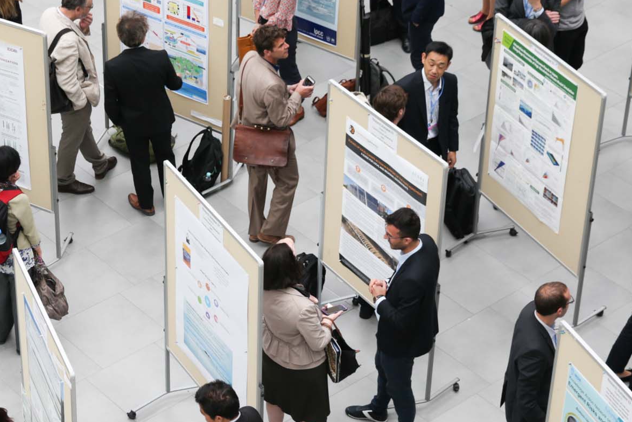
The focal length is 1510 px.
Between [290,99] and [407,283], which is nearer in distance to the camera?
[407,283]

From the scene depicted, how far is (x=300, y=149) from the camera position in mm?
11657

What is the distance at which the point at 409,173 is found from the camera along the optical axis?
8.80m

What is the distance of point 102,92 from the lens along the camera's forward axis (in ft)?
36.3

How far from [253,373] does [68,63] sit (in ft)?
10.7

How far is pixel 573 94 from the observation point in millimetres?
9302

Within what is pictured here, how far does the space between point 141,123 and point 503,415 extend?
3171 millimetres

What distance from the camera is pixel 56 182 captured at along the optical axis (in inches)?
404

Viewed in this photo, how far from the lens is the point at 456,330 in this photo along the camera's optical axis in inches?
399

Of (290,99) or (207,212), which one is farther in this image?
(290,99)

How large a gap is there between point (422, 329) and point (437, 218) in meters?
0.64

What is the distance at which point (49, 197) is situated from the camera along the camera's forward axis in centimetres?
1024

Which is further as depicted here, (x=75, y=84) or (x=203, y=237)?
(x=75, y=84)

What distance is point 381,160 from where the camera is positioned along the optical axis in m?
9.04

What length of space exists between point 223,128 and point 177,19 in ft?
2.83

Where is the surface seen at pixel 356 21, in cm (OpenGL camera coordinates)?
(31, 146, -1175)

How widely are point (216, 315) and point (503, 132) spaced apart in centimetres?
275

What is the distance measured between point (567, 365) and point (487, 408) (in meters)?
2.08

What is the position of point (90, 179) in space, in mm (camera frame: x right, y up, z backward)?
(-1735, 241, -11508)

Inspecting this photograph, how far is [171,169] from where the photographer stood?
27.4 feet

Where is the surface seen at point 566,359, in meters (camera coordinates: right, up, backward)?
(1.22, -0.73, -7.50)
